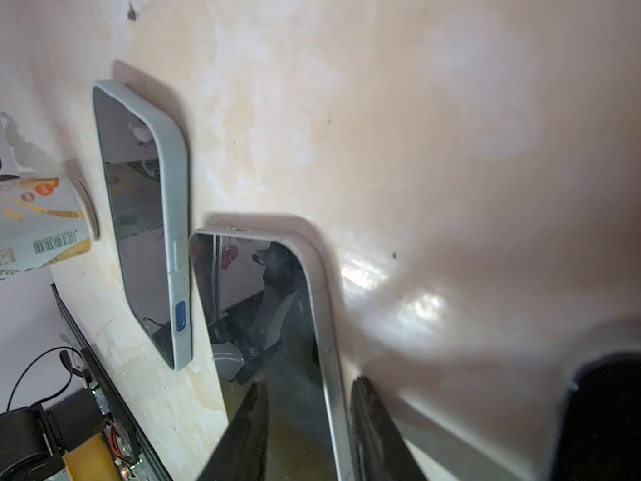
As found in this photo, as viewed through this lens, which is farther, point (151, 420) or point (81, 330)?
point (81, 330)

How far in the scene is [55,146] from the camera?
27.0 centimetres

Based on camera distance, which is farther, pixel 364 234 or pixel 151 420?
pixel 151 420

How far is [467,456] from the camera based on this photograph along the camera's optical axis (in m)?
0.082

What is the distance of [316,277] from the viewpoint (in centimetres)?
9.4

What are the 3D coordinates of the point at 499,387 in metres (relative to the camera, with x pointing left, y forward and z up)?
(-0.039, 0.071, -0.030)

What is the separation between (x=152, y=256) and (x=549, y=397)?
0.535ft

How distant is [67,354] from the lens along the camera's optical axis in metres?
0.603

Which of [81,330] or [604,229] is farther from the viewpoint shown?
[81,330]

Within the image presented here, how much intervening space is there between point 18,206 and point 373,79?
10.45 inches

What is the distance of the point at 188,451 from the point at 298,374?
228 mm

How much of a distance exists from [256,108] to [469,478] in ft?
0.365

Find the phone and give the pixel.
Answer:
(276, 301)

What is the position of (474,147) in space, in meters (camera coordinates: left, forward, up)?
(-0.029, 0.058, 0.017)

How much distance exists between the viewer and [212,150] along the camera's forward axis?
112 mm

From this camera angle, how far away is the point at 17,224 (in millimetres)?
204

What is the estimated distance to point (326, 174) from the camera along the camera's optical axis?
8.2 centimetres

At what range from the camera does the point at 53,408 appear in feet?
1.396
